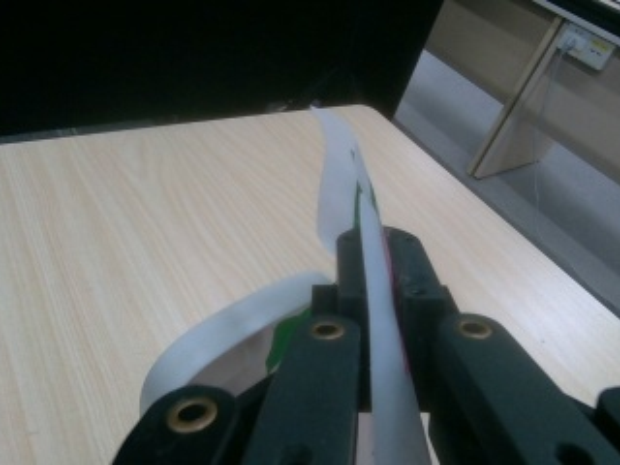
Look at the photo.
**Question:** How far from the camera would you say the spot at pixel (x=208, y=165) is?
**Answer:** 44.8 centimeters

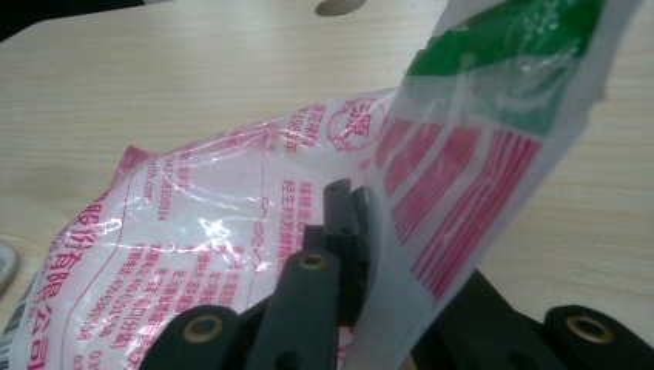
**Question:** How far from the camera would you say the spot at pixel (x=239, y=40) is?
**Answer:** 32.9 centimeters

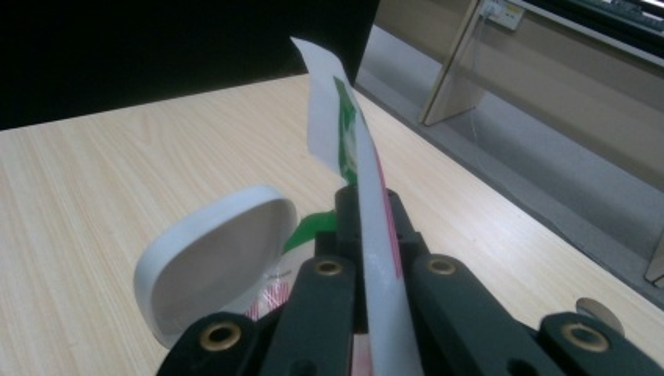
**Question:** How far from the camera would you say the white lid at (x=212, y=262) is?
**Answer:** 13.8 centimeters

